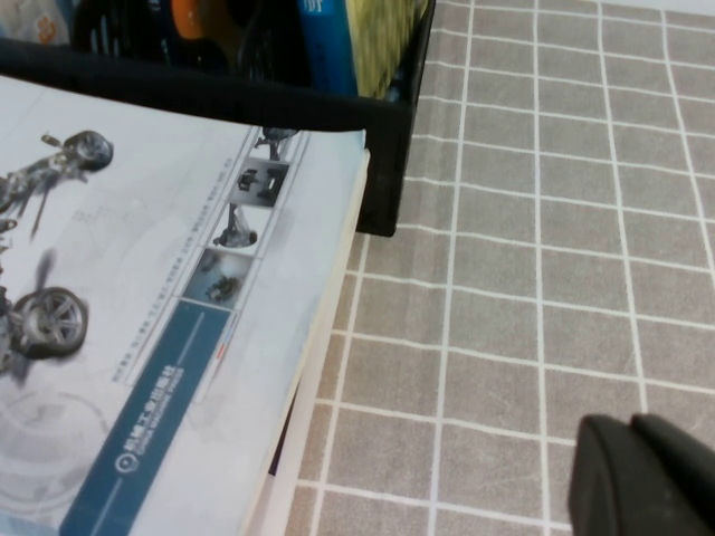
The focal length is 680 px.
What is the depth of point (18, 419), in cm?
23.2
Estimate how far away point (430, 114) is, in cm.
45.6
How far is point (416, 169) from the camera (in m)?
0.423
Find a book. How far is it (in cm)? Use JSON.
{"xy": [172, 242], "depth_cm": 28.1}
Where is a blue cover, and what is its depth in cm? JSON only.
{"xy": [326, 28], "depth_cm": 35.5}
